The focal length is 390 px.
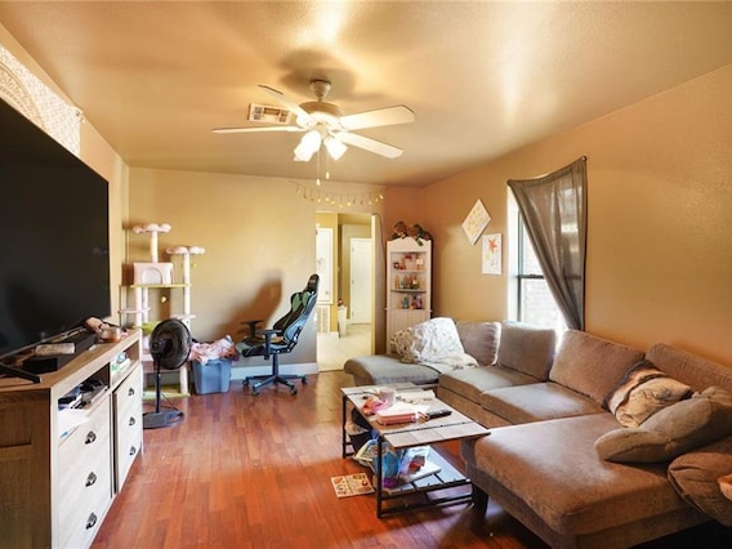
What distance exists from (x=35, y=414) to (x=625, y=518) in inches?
86.4

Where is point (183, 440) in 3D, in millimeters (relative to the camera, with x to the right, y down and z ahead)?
(-1393, 1264, 2989)

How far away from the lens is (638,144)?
260cm

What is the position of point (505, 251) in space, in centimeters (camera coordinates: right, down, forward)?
(137, -22, 384)

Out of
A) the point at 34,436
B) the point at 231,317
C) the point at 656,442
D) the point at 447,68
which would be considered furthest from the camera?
the point at 231,317

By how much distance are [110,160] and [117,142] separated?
23 cm

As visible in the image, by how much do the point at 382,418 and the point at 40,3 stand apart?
247cm

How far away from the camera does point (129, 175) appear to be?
168 inches

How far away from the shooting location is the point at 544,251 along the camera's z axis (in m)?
3.35

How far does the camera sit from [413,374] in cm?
345

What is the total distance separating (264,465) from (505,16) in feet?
9.34

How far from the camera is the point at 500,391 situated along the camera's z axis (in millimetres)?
2808

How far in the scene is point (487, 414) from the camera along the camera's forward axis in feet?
9.15

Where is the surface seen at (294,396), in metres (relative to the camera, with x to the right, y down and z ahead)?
(-0.74, 1.26, 4.05)

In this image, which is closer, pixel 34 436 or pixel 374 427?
pixel 34 436

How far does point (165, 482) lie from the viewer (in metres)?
2.39

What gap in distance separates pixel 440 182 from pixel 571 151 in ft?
6.73

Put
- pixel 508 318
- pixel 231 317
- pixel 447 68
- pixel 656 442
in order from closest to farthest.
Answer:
pixel 656 442 < pixel 447 68 < pixel 508 318 < pixel 231 317

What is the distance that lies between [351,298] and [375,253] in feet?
10.5

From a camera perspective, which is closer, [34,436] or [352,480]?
[34,436]

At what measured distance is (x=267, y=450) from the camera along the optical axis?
281 cm

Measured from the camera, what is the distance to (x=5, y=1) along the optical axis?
5.29 ft

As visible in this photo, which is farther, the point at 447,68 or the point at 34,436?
the point at 447,68
